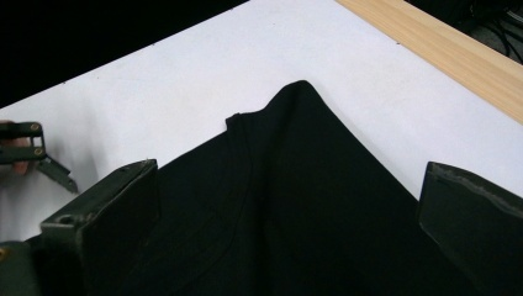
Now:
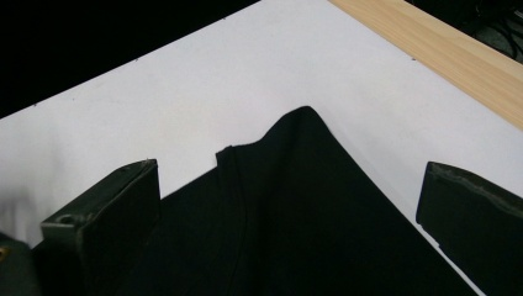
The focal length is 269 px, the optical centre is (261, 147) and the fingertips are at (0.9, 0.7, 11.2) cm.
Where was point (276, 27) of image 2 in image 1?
[278, 17]
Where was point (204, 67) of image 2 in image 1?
[213, 50]
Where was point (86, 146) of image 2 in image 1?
[112, 115]
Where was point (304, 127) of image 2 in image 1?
[301, 98]
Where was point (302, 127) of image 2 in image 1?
[300, 98]
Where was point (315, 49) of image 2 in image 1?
[311, 35]
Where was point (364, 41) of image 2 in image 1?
[356, 28]
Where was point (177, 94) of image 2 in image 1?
[190, 73]
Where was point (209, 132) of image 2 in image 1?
[219, 103]
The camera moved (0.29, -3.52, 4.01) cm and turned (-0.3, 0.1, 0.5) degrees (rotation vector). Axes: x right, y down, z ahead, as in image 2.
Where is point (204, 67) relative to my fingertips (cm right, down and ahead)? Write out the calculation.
In image 1: (213, 50)
Lens distortion: small
Corrected for the turn = (213, 50) rotated by (0.3, -0.1, -0.5) degrees = (212, 49)
Shift in y = 49 - 67 = -18 px
Pixels from centre = 49 - 147 = -98 px
Depth = (focal length × move down - pixels from centre × move ahead) / shift = (269 × (-3.52) - (-98) × 4.01) / (-18) = (-946.88 - (-392.98)) / (-18) = -553.9 / (-18) = 30.8 cm
Right of the camera ≈ -6.6 cm
Down from the camera ≈ -9.3 cm
From the fingertips = (right, down, depth) - fingertips = (-6.6, -9.3, 30.8) - (0.9, 0.7, 11.2) = (-7.5, -10.0, 19.6) cm
If I closed now, would that point be between the fingertips? no
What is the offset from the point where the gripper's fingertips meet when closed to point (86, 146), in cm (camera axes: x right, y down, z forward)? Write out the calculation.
In image 1: (112, 115)
Lens distortion: small
Corrected for the turn = (112, 115) rotated by (0.3, -0.1, -0.5) degrees = (111, 115)
Shift in y = 115 - 146 = -31 px
Pixels from centre = 115 - 147 = -32 px
Depth = (focal length × move down - pixels from centre × move ahead) / shift = (269 × (-3.52) - (-32) × 4.01) / (-31) = (-946.88 - (-128.32)) / (-31) = -818.56 / (-31) = 26.4 cm
Right of the camera ≈ -17.3 cm
Down from the camera ≈ -0.2 cm
From the fingertips = (right, down, depth) - fingertips = (-17.3, -0.2, 26.4) - (0.9, 0.7, 11.2) = (-18.2, -0.9, 15.2) cm
If I closed now, would that point be between the fingertips? no
